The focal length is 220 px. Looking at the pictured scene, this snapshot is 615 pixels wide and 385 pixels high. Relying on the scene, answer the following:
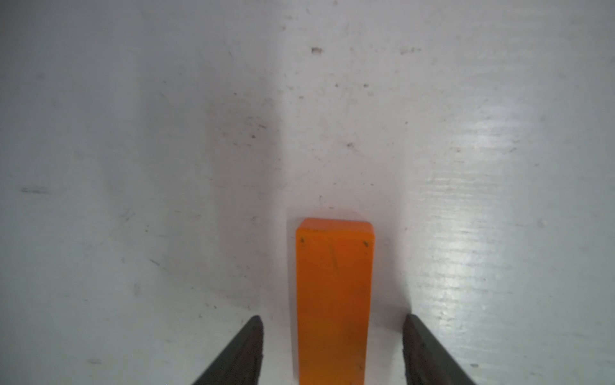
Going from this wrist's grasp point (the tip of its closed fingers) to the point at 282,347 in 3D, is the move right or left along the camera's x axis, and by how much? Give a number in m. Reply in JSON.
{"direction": "left", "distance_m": 0.021}

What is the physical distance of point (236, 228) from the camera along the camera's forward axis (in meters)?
0.091

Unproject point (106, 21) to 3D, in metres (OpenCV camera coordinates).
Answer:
(-0.076, -0.060, 0.079)

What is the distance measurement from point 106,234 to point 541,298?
0.608 feet

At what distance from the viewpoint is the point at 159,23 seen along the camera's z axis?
77 mm

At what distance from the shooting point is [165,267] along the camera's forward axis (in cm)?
10.0

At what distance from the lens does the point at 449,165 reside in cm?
7.4

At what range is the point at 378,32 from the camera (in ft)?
0.224

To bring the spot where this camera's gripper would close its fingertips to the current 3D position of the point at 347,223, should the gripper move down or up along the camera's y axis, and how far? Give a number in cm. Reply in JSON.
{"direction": "up", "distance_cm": 4.2}

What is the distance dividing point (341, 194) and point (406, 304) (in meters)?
0.051

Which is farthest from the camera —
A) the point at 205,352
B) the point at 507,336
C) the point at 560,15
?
the point at 205,352

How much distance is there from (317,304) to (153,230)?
0.259ft

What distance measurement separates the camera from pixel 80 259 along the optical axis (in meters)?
0.106

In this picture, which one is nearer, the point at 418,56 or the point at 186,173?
the point at 418,56

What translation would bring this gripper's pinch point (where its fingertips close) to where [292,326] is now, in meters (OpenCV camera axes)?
(-0.015, 0.005, 0.005)

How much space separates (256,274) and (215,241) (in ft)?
0.074

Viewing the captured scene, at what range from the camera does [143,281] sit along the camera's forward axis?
4.10 inches

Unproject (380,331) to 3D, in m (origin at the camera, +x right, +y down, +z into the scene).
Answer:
(0.028, 0.054, 0.094)

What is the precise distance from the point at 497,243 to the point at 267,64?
102 millimetres

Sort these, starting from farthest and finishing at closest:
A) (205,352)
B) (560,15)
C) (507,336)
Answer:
(205,352)
(507,336)
(560,15)

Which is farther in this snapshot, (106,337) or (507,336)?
(106,337)

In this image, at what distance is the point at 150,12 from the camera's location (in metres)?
0.076

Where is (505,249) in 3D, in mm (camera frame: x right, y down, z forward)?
(70, 18, 78)

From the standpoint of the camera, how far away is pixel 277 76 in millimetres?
75

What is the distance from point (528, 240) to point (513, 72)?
53 millimetres

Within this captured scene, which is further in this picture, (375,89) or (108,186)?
(108,186)

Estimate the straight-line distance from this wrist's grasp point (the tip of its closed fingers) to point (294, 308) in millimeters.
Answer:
15
